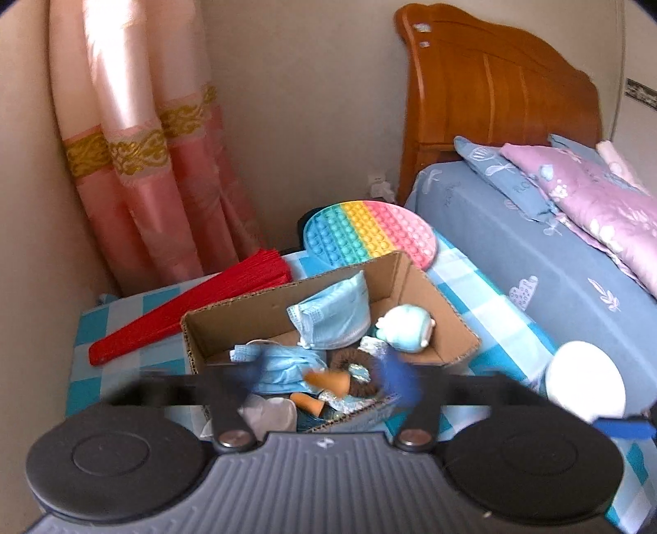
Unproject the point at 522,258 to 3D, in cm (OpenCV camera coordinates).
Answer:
(50.3, -4.5, 65.7)

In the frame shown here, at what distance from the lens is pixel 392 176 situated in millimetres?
1210

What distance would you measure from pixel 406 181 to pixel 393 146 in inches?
6.47

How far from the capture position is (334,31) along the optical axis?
760mm

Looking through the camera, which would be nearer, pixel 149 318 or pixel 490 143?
pixel 149 318

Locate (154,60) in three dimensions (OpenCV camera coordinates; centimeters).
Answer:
(-24.1, -30.5, 30.3)

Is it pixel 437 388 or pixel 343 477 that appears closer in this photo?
pixel 343 477

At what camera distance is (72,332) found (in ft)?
0.975

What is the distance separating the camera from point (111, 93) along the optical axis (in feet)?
0.817

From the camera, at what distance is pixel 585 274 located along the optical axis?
1.785 ft

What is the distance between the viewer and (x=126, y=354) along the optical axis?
0.293 m

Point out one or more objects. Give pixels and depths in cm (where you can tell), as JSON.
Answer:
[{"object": "small orange cone-shaped toy", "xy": [328, 380], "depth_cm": 24.5}, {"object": "red folded fan", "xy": [197, 304]}]

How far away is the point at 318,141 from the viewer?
100.9cm

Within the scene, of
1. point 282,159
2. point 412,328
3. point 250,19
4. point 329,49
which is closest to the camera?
point 412,328

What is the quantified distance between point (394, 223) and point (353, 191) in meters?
0.775

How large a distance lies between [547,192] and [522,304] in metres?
0.365

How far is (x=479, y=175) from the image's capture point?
36.27 inches

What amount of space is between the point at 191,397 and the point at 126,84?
363mm
